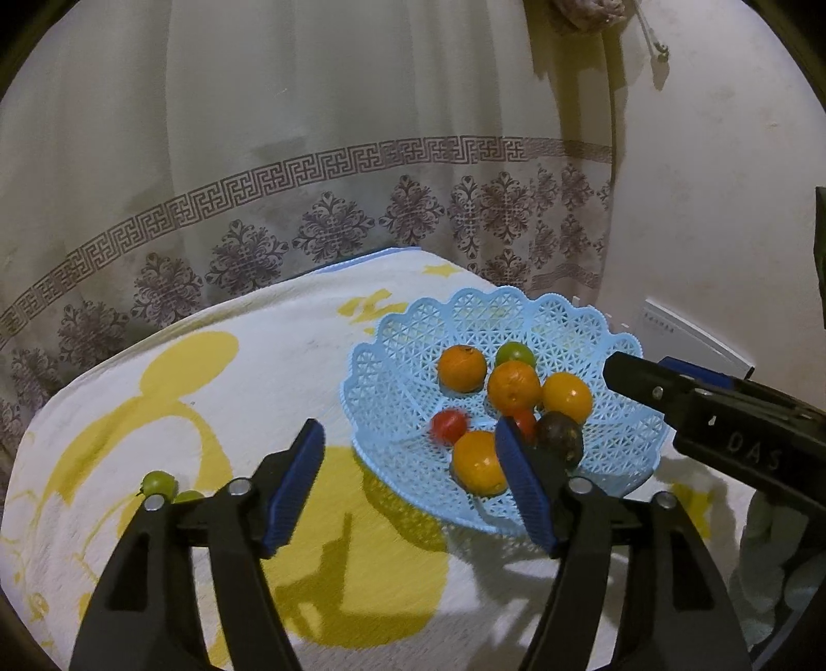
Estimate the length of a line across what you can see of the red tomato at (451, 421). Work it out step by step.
Actual span ≈ 2.8 cm
Opposite edges: (433, 440), (463, 410)
Span in pixels = √((463 − 433)² + (440 − 410)²) = 42 px
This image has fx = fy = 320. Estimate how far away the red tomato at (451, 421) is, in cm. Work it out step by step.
Distance = focal length × actual span / span in pixels = 320 × 2.8 / 42 = 21.3 cm
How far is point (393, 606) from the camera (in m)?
0.13
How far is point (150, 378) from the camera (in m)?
0.30
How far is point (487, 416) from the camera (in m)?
0.23
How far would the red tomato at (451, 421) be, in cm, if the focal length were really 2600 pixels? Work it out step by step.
Distance = focal length × actual span / span in pixels = 2600 × 2.8 / 42 = 173.3 cm
